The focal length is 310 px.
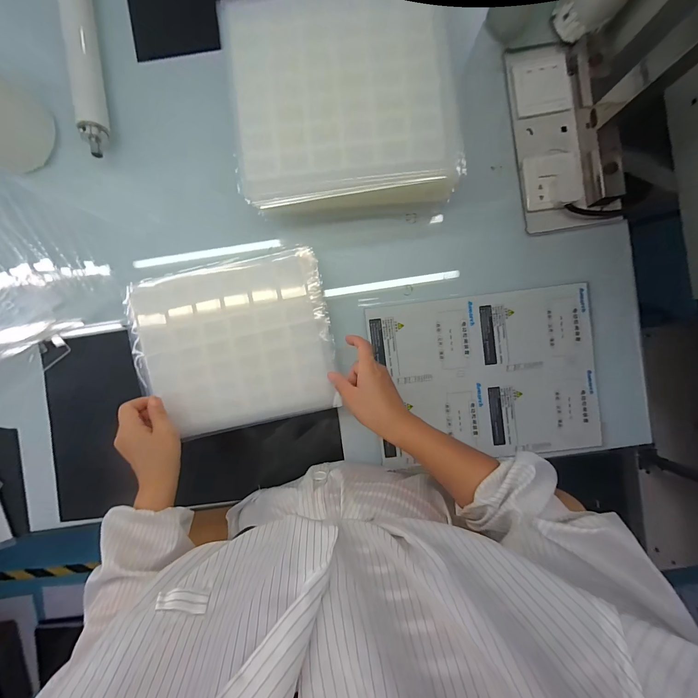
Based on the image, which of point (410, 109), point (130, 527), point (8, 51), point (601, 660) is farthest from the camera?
point (8, 51)

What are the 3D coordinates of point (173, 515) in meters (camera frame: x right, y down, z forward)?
(-0.210, 0.199, 0.372)

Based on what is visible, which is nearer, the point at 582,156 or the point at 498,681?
the point at 498,681

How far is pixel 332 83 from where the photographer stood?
394mm

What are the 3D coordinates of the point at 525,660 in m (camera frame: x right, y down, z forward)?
(0.090, 0.159, 0.160)

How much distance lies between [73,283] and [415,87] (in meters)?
0.598

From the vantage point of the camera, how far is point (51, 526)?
55.1 centimetres

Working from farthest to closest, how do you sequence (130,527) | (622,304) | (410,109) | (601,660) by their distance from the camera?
(622,304) > (410,109) > (130,527) > (601,660)

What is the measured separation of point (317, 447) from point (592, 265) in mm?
587

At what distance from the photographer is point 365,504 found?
341 millimetres

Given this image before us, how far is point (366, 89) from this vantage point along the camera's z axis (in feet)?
1.314

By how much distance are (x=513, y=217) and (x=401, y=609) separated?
0.554m

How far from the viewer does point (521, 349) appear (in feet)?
1.687

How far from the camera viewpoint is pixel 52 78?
27.46 inches

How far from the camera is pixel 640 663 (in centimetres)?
14.1

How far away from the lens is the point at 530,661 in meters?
0.159

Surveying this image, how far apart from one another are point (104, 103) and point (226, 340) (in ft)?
1.438

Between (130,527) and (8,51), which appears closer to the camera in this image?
(130,527)

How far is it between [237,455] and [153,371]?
0.745 ft

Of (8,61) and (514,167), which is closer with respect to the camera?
(514,167)

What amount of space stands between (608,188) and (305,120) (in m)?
0.492

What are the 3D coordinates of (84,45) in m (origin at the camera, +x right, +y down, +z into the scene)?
(-0.413, -0.474, 0.487)

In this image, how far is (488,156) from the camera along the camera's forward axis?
0.519 metres
